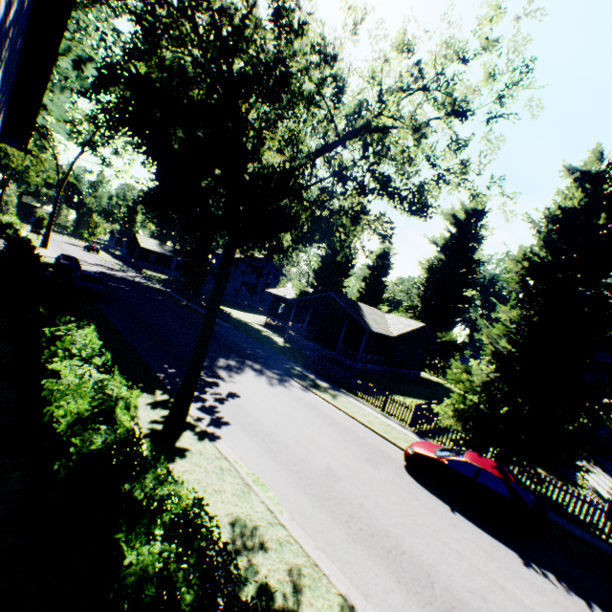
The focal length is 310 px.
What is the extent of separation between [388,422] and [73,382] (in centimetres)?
1567

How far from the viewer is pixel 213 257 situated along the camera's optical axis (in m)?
61.5

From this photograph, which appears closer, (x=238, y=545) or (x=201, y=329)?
(x=238, y=545)

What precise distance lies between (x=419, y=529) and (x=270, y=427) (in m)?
6.07

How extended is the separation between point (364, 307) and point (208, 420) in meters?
25.0

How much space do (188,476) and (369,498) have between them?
5676mm

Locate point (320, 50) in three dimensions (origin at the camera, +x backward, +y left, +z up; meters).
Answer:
(-8.74, -0.42, 7.31)

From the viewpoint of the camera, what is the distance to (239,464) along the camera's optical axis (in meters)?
9.38

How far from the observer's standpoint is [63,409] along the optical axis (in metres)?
5.68

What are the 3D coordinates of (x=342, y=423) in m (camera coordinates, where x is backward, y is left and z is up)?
(-15.51, -1.87, -5.94)

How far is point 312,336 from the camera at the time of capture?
38.1 metres

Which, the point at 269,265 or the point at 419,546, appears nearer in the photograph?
the point at 419,546

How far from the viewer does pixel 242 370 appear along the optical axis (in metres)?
18.5

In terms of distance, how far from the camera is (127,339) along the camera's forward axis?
16906mm

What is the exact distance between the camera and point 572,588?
873 cm

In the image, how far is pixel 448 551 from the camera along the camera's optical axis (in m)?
8.56

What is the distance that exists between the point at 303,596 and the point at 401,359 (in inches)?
1183

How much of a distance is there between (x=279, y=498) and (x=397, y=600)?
3.42 metres

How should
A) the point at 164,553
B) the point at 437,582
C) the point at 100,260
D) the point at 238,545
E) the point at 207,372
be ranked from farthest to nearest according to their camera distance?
the point at 100,260 > the point at 207,372 > the point at 437,582 > the point at 238,545 > the point at 164,553

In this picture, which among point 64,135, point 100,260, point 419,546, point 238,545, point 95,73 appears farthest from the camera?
point 100,260

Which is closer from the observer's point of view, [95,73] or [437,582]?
[437,582]

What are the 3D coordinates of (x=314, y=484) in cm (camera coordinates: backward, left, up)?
(-959, -25, -559)

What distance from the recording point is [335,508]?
8.79m
